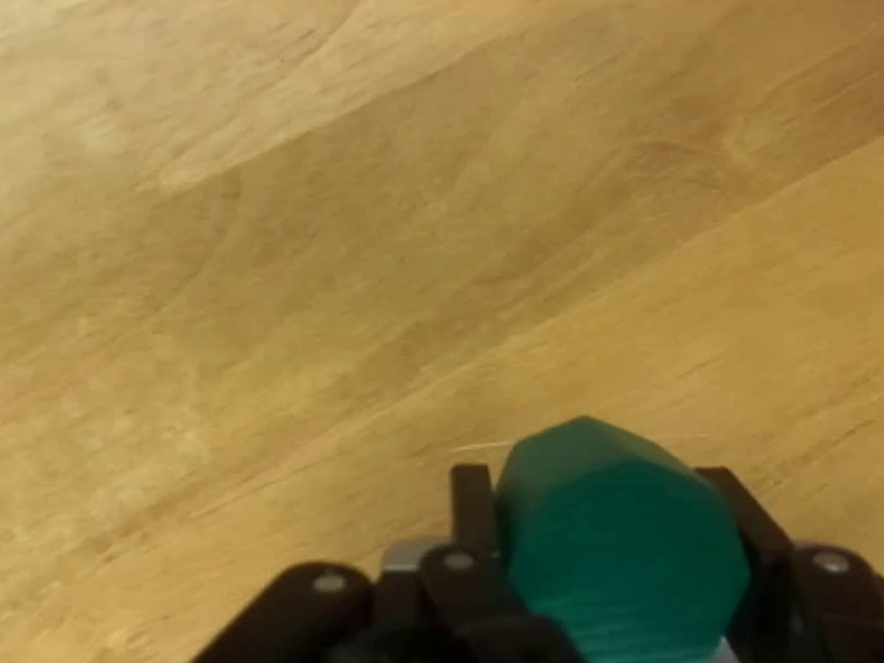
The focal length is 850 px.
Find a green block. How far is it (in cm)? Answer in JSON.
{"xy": [625, 554], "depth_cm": 13.5}
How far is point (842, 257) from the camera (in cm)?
26.2
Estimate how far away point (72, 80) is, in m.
0.222
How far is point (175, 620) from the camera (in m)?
0.221
